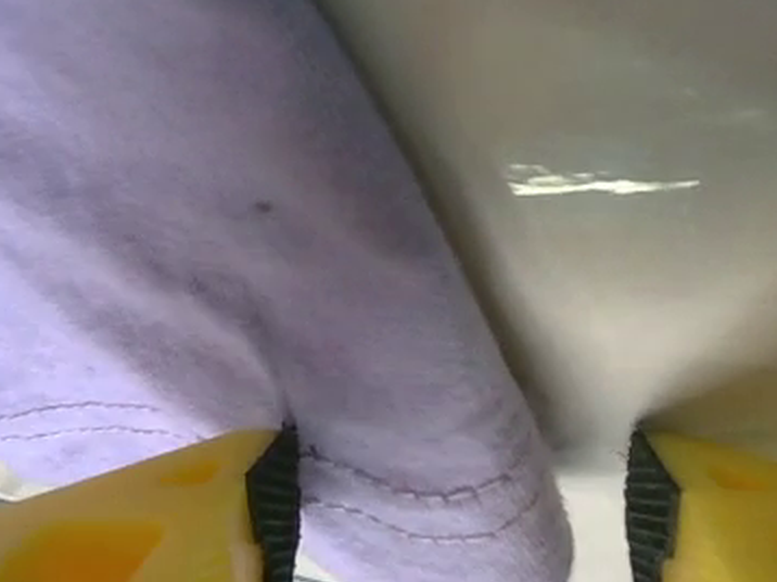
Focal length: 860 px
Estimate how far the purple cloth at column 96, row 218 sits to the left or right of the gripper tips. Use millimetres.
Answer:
Left by 36 millimetres
